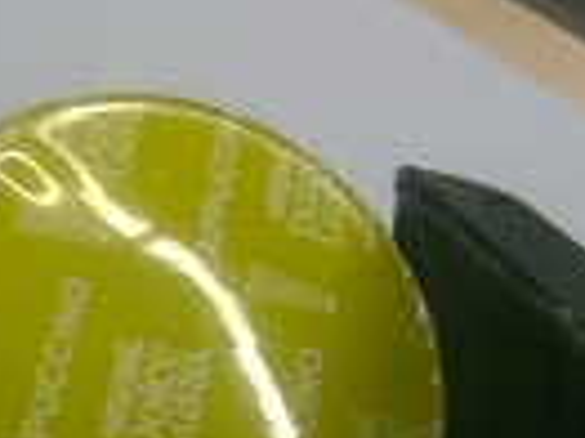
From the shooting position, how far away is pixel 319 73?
45.2 centimetres

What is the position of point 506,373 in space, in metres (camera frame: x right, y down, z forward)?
(0.016, 0.012, 0.082)

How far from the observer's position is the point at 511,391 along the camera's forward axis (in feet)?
0.268

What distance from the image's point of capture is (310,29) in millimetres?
474

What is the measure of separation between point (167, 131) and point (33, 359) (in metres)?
0.023

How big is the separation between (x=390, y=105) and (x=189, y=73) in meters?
0.090

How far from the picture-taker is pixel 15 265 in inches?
2.90

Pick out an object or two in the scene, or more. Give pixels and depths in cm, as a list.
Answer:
- yellow coffee capsule (149,373): 7.4 cm

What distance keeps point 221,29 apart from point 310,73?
0.046 meters

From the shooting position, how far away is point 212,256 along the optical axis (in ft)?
0.260

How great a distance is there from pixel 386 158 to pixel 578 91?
0.135 meters

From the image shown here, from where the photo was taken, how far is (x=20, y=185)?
76 millimetres

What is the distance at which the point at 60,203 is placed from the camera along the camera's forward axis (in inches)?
3.01

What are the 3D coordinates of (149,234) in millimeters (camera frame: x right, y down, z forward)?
(-12, 1, 78)

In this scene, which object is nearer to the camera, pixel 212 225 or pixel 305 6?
pixel 212 225

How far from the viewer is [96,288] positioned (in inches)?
2.95
